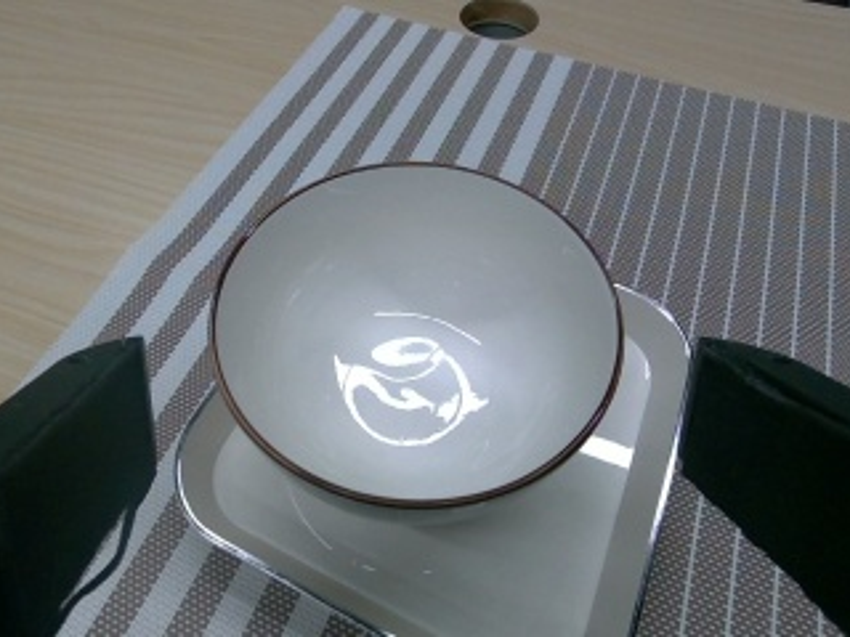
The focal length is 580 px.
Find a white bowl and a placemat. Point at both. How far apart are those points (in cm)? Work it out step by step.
White bowl: at (415, 322), depth ≈ 20.4 cm
Placemat: at (705, 179), depth ≈ 28.4 cm
Difference across the image ≈ 16.6 cm
Depth difference = 28.4 − 20.4 = 8.0 cm
Distance = √(difference across the image² + depth difference²) = √(16.6² + 8.0²) = 18.4 cm
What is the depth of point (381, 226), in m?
0.197
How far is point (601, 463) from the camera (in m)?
0.205
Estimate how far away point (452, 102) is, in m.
0.320
